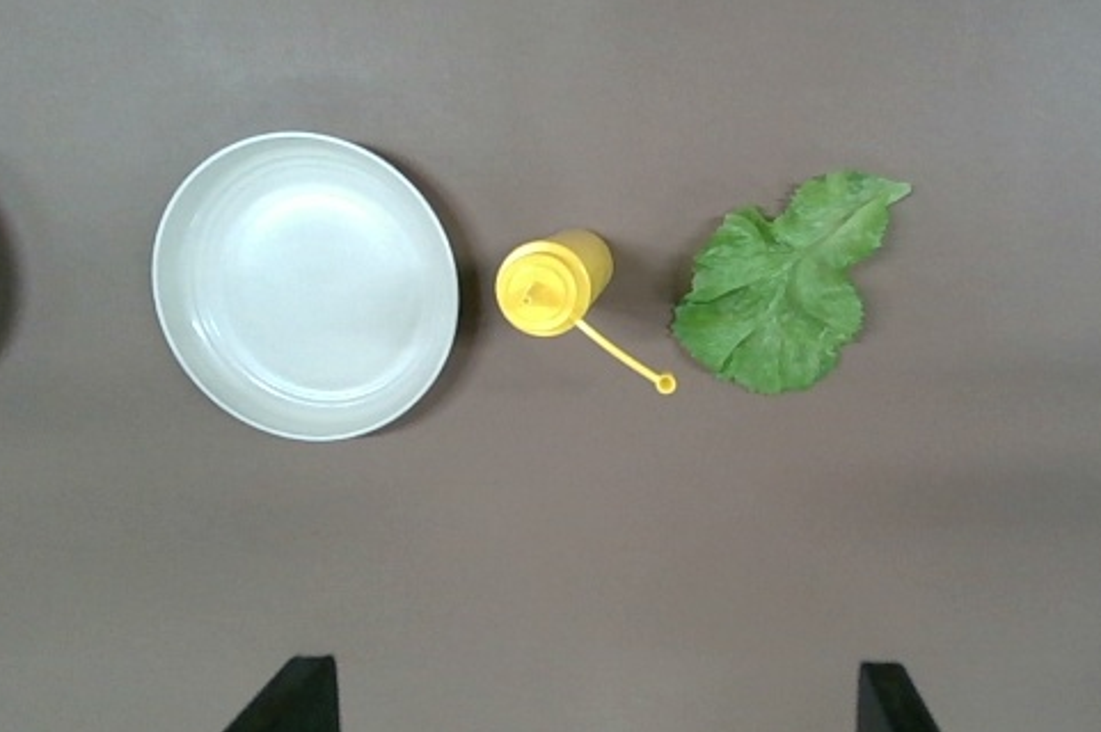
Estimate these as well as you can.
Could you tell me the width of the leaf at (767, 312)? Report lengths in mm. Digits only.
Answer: 102
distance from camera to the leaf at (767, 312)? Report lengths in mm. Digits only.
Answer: 578
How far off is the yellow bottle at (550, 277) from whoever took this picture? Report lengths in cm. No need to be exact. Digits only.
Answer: 44
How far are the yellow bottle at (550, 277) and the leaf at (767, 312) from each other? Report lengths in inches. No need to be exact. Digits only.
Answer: 7
